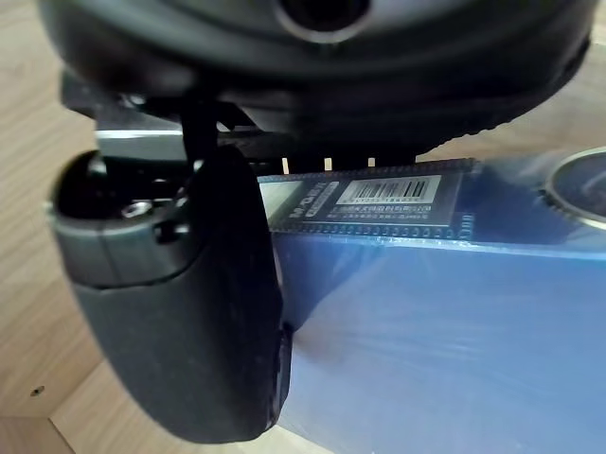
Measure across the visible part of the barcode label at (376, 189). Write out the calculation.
True span ≈ 2.6 cm
Opposite edges: (344, 190), (436, 189)
Span in the image = √((436 - 344)² + (190 - 189)²) = 92 px
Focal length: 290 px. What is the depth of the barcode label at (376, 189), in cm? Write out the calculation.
Distance from the camera = focal length × true span / span in the image = 290 × 2.6 / 92 = 8.2 cm
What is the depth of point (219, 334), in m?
0.059
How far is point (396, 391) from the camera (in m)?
0.099
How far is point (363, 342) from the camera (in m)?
0.089
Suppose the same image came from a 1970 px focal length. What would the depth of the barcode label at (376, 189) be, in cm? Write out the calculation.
Distance from the camera = focal length × true span / span in the image = 1970 × 2.6 / 92 = 55.7 cm
